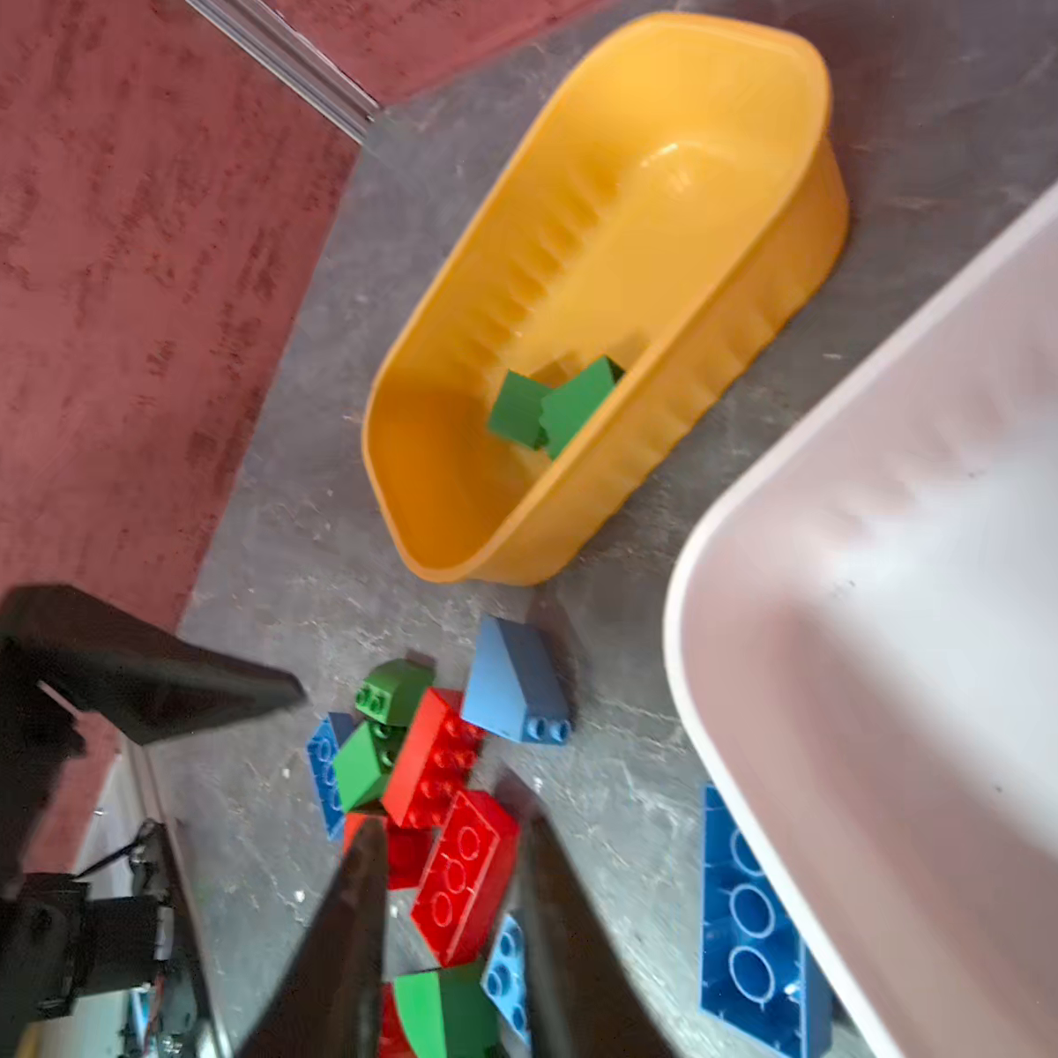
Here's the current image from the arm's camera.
### Suppose the frame were flipped horizontally; would the blue lego @ (x=515, y=699) then be rightward of the blue brick @ (x=332, y=733)?
no

### After trading the spots of the blue brick @ (x=332, y=733) and the blue lego @ (x=515, y=699), which way would the blue lego @ (x=515, y=699) have moved in the picture, right or left?
left

### A crop window starts centred on the image; to bring it closer to the white container @ (x=967, y=740), should it slide right or left?
right

### A crop window starts centred on the image; to bring it closer to the white container @ (x=967, y=740), should it slide left or right?
right

